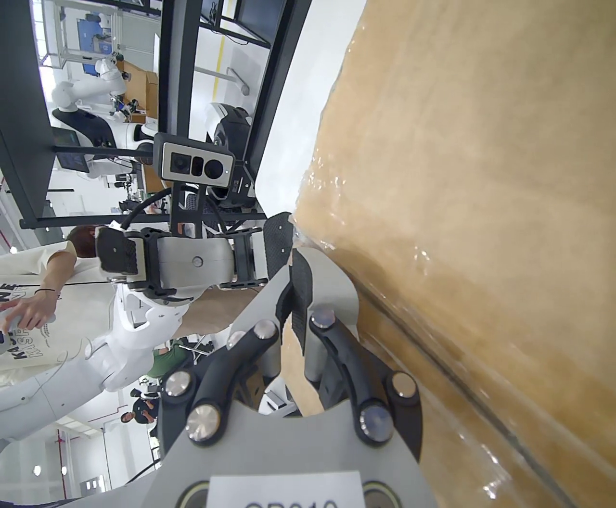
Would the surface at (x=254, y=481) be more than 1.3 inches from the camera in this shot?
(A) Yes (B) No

A

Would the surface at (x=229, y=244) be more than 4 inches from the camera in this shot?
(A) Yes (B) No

A

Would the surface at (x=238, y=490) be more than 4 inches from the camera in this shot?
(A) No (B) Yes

A

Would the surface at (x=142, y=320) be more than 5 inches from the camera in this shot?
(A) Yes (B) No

A

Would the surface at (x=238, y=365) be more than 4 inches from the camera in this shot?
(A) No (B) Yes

A

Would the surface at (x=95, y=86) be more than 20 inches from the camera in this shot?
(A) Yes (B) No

A

